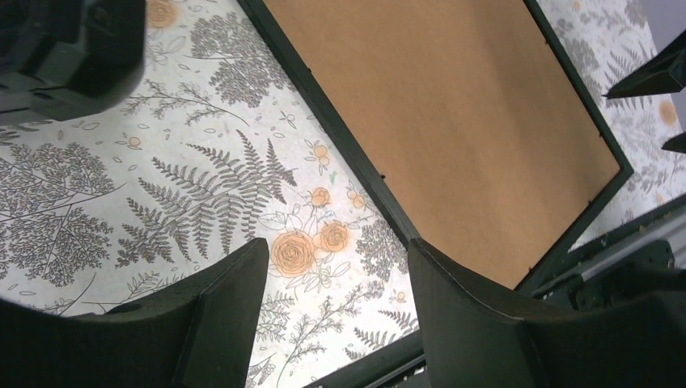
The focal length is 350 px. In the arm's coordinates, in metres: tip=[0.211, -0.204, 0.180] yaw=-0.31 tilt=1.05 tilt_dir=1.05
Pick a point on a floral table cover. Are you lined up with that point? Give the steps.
Floral table cover: at (144, 186)
Going straight down, the gripper lands at: (274, 243)
Gap right in the picture ~ -0.105 m
Gap up in the picture ~ 0.044 m
Picture right, in the arm's axes = (cos(yaw), sin(yaw)) = (cos(-0.31), sin(-0.31)) = (0.952, -0.305)
Picture up, in the arm's axes = (-sin(yaw), cos(yaw)) = (0.305, 0.952)
Move = gap right * picture right + gap up * picture up = -0.105 * (0.952, -0.305) + 0.044 * (0.305, 0.952) = (-0.087, 0.074) m
New position = tip + move = (0.211, -0.204) + (-0.087, 0.074) = (0.124, -0.130) m
Length of the move = sqrt((-0.087)**2 + 0.074**2) = 0.114 m
Lined up (within 0.02 m)? 0.114 >= 0.02, so no
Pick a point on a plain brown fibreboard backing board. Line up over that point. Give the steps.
Plain brown fibreboard backing board: at (442, 78)
Going straight down, the gripper lands at: (274, 243)
Gap right in the picture ~ 0.174 m
Gap up in the picture ~ 0.181 m
Picture right, in the arm's axes = (cos(yaw), sin(yaw)) = (cos(-0.31), sin(-0.31)) = (0.952, -0.305)
Picture up, in the arm's axes = (-sin(yaw), cos(yaw)) = (0.305, 0.952)
Move = gap right * picture right + gap up * picture up = 0.174 * (0.952, -0.305) + 0.181 * (0.305, 0.952) = (0.221, 0.119) m
New position = tip + move = (0.211, -0.204) + (0.221, 0.119) = (0.432, -0.085) m
Length of the move = sqrt(0.221**2 + 0.119**2) = 0.251 m
Lined up to begin with (within 0.02 m)? 0.251 >= 0.02, so no
